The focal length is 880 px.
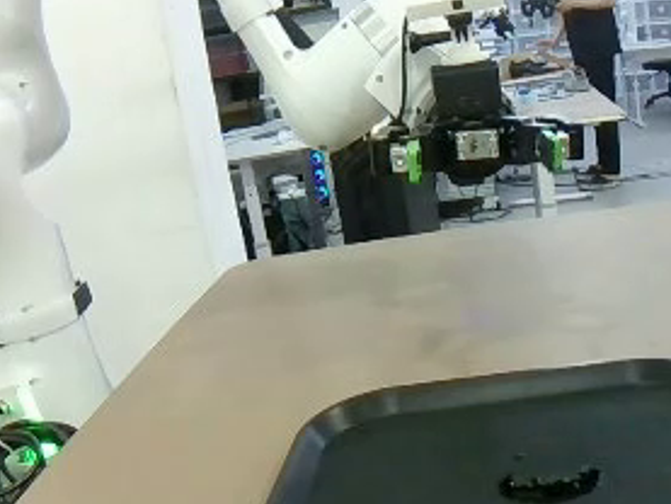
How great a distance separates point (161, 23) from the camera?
6.161 feet

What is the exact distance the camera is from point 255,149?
3.163 m

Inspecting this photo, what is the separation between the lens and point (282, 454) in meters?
0.524

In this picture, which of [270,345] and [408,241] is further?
[408,241]

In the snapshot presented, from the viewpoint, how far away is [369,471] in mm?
475

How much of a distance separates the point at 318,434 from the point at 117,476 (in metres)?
0.138

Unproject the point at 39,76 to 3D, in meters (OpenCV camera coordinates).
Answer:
(-0.307, -0.182, 0.869)

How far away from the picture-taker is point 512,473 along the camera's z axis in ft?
1.419

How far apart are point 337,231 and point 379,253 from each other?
8.672ft

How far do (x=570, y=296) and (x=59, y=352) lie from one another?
51.2cm

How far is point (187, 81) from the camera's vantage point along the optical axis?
1.970m

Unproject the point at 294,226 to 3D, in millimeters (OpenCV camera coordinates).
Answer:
(-177, -108, 3716)

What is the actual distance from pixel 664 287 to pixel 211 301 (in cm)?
45.8

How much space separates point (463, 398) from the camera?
0.527 metres

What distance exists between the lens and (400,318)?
722 mm

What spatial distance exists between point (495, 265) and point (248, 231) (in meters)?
2.462

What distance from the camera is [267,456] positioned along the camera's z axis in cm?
52.9

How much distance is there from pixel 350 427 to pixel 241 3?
414 millimetres

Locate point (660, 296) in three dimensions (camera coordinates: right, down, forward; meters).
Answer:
(0.245, 0.032, 0.637)
